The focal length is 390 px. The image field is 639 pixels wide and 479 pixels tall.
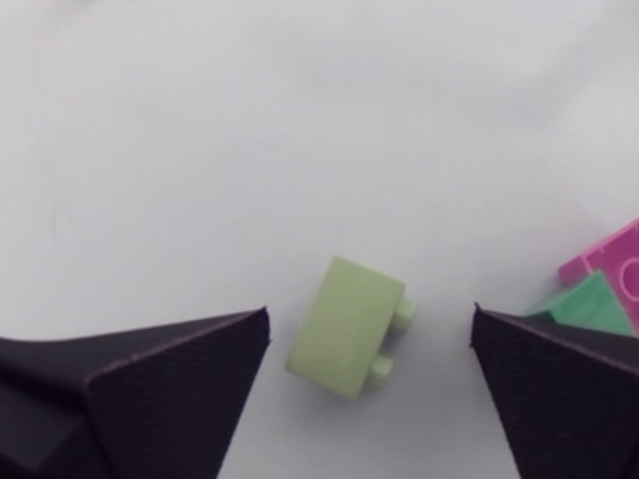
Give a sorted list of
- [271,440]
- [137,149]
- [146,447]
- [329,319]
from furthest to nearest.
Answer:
1. [137,149]
2. [271,440]
3. [329,319]
4. [146,447]

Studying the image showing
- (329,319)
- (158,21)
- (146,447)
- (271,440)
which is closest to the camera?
(146,447)

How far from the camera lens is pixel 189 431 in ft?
0.232

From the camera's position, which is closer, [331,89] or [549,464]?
[549,464]

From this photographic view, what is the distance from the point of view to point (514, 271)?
0.115 metres

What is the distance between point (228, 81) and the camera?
0.160 metres

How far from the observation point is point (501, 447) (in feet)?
0.329

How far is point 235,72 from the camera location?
16.1cm

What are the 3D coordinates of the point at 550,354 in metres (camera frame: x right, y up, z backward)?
(0.043, -0.023, -0.062)

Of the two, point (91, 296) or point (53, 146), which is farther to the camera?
point (53, 146)

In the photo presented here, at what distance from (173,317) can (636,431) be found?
139mm

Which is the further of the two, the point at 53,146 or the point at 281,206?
the point at 53,146

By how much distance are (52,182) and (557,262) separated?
0.233m

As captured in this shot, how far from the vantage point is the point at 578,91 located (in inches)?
4.96

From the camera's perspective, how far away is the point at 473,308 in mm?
115

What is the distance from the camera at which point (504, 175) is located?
0.406 ft

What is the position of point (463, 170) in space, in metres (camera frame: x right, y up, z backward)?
(0.050, 0.024, -0.127)

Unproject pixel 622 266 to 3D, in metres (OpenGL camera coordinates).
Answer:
(0.088, -0.009, -0.088)

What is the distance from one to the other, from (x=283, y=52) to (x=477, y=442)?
171 mm

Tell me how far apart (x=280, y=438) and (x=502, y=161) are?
0.123 meters

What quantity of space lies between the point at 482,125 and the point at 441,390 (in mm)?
95

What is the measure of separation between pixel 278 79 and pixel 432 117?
6.7cm

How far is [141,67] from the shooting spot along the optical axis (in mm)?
178
